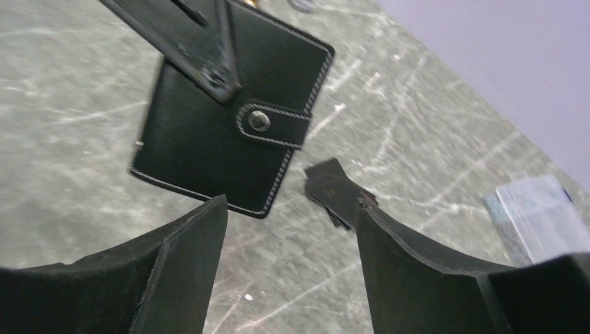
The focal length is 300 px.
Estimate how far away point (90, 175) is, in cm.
31.7
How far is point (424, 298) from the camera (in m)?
0.07
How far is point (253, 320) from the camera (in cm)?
31.0
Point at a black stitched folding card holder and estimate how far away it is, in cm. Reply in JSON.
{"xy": [246, 65], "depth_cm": 15.5}
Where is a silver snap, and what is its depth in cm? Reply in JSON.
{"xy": [259, 121], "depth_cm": 16.0}
